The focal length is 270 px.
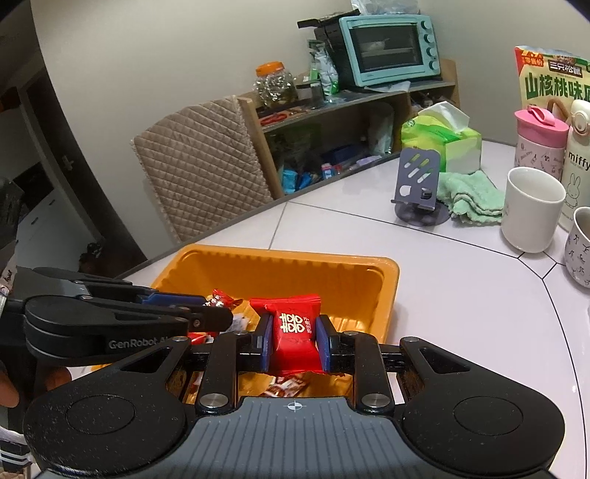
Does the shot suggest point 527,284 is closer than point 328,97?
Yes

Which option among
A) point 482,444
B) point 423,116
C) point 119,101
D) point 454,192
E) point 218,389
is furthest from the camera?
point 119,101

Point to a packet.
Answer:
[295,332]

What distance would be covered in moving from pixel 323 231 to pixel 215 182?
0.729 meters

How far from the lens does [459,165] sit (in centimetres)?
39.2

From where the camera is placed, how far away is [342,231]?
1.299ft

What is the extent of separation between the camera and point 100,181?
1040mm

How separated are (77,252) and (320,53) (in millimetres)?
2797

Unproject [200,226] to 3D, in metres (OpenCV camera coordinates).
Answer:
(-0.381, -0.116, 1.070)

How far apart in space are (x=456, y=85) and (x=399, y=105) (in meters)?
0.329

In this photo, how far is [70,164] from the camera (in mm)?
2064

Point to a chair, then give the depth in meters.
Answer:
(199,166), 0.956 meters

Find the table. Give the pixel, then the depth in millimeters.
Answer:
(424, 280), 289 millimeters

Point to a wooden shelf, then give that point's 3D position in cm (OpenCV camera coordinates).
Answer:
(354, 100), at (20.7, -53.8, 83.4)

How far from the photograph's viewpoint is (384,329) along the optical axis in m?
0.185

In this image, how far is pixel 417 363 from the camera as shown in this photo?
0.234ft

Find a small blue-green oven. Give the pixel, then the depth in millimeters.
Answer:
(387, 48), 830 millimeters

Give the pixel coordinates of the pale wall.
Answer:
(148, 55)

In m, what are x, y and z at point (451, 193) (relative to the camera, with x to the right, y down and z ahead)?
(0.217, -0.085, 0.332)

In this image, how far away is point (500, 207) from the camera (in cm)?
30.0

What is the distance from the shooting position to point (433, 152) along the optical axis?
312mm

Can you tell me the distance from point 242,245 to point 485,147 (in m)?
0.562

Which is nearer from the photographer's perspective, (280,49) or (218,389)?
(218,389)
